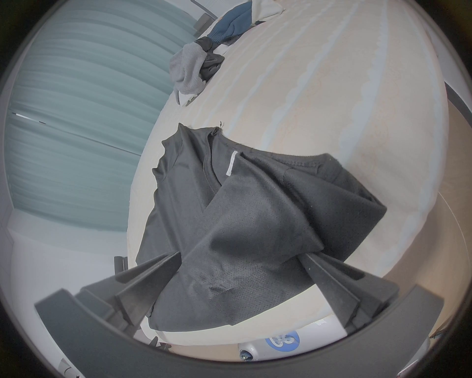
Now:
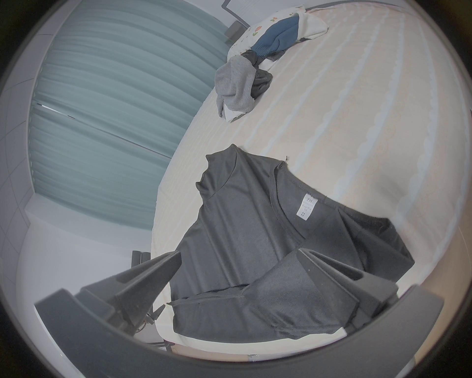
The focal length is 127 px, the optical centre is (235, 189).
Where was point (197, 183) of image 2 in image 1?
[153, 169]
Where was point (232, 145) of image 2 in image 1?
[179, 124]
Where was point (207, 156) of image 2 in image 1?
[163, 142]
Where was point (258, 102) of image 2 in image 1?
[208, 83]
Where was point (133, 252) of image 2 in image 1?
[115, 257]
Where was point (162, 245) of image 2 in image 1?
[134, 243]
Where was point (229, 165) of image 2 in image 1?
[178, 144]
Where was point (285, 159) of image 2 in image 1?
[219, 125]
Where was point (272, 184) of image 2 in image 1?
[206, 151]
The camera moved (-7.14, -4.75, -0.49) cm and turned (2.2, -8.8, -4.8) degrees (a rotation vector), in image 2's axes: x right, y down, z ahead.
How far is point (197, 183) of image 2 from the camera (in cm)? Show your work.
Match in image 1: (153, 169)
Lens distortion: too large to triangulate
Depth by eye ~ 39.7 cm
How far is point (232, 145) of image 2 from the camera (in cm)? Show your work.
Match in image 1: (179, 124)
Lens distortion: too large to triangulate
Depth by eye ~ 29.9 cm
